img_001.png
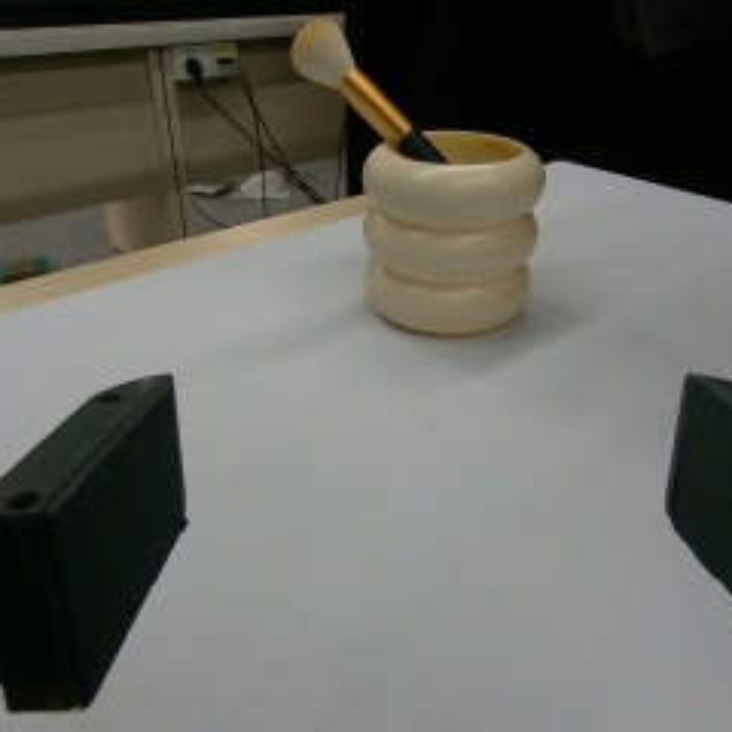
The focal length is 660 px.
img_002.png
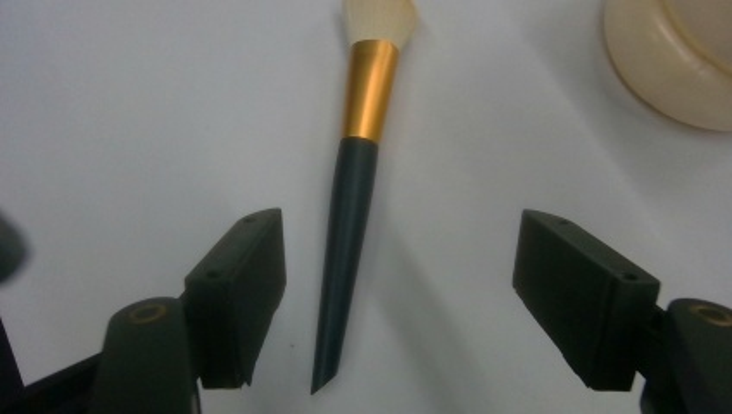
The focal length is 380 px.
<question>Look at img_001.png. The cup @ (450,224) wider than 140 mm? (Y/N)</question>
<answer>N</answer>
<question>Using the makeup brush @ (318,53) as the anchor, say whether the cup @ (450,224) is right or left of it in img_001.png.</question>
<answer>right</answer>
